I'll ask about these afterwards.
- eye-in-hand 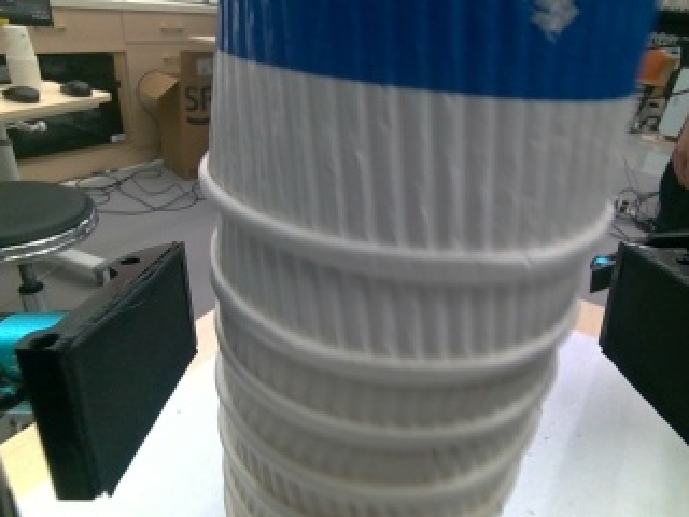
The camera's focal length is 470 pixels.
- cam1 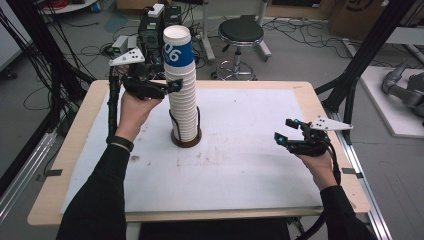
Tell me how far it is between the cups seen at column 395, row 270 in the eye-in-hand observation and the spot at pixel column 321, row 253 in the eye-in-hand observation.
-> 1.1cm
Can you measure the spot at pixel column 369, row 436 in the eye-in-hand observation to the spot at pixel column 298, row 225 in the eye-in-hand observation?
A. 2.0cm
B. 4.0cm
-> B
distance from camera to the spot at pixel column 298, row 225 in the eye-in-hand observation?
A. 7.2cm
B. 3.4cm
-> A
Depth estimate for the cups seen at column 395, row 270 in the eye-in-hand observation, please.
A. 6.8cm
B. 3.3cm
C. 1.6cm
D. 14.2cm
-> A
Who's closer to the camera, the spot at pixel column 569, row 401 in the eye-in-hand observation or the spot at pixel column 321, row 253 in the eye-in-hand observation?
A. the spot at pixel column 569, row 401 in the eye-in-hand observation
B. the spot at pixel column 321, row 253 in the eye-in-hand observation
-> B
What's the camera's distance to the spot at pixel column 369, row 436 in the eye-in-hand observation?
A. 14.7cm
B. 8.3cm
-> B
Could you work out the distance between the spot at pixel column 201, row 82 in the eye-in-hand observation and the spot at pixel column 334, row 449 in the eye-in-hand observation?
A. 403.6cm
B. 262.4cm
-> B
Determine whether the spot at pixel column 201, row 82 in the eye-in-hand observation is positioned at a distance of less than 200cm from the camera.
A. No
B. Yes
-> A
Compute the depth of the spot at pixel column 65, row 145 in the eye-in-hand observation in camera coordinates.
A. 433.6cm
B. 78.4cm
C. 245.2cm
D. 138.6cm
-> C
